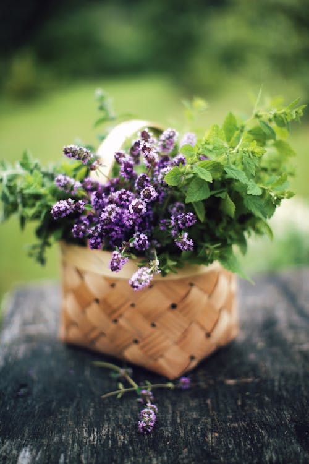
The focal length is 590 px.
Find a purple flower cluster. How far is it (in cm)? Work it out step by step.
Location: (130, 204)
Edges: (129, 283), (139, 132)
Apparent span = sqrt((139 - 129)^2 + (283 - 132)^2) = 151 px
True span ≈ 14.2 cm
Depth = focal length * true span / apparent span = 590 * 14.2 / 151 = 55.5 cm
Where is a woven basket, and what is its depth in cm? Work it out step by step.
Location: (151, 310)
Edges: (62, 243), (204, 356)
Apparent span = sqrt((204 - 62)^2 + (356 - 243)^2) = 181 px
True span ≈ 18.9 cm
Depth = focal length * true span / apparent span = 590 * 18.9 / 181 = 61.6 cm
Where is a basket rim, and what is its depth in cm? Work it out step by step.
Location: (130, 268)
Edges: (60, 254), (221, 266)
Apparent span = sqrt((221 - 60)^2 + (266 - 254)^2) = 161 px
True span ≈ 16.3 cm
Depth = focal length * true span / apparent span = 590 * 16.3 / 161 = 59.7 cm
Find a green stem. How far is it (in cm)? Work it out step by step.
Location: (138, 388)
Edges: (101, 395), (173, 383)
Apparent span = sqrt((173 - 101)^2 + (395 - 383)^2) = 73 px
True span ≈ 7.4 cm
Depth = focal length * true span / apparent span = 590 * 7.4 / 73 = 59.8 cm
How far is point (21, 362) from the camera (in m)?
0.670
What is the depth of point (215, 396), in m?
0.599
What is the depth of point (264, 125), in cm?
56.6
